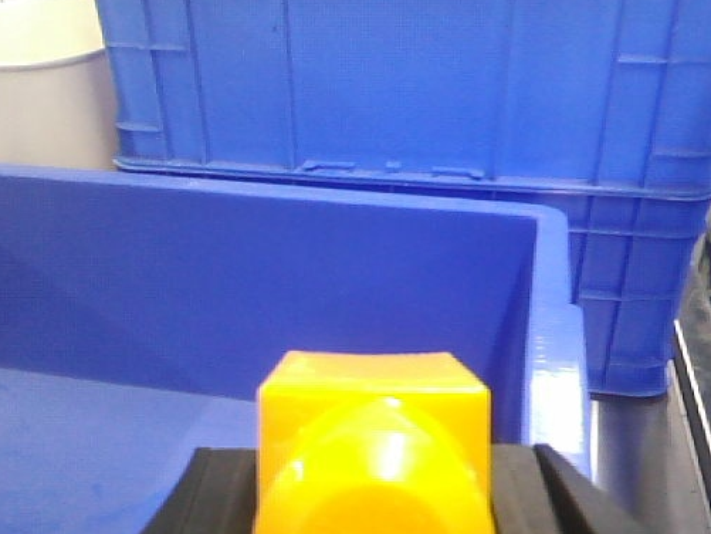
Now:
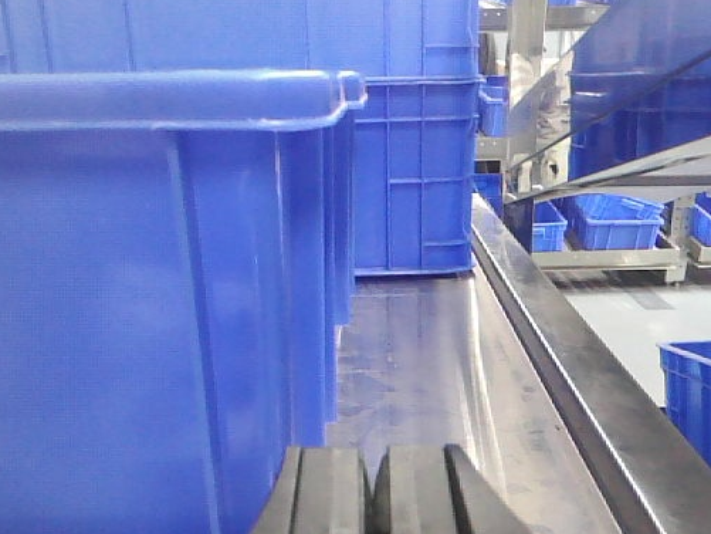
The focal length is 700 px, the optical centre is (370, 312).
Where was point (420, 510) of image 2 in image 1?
on the gripper
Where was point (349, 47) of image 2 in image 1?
[553, 147]
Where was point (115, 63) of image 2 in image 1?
[277, 146]
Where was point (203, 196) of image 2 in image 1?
out of view
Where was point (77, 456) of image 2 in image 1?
out of view
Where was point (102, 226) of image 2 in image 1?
out of view
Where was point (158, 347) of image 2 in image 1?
out of view
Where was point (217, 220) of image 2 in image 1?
out of view
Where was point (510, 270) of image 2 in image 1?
out of view
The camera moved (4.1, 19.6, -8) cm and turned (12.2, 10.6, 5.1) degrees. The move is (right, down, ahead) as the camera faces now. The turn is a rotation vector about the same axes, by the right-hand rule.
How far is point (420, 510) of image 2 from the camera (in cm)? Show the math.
In image 1: it moves with the camera, so can't triangulate
Depth by eye: about 9.4 cm
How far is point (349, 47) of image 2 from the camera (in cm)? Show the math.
In image 1: (553, 147)
Lens distortion: small
Without the rotation = (553, 147) rotated by (-12.2, -10.6, -5.1) degrees = (408, 293)
Disparity in y = 293 - 47 = 246 px
Pixels from centre = 293 - 312 = -19 px
Depth = (focal length * move down - pixels from centre * move ahead) / disparity = (700 * 19.6 - (-19) * (-8)) / 246 = (13720 - 152) / 246 = 13568 / 246 = 55.2 cm
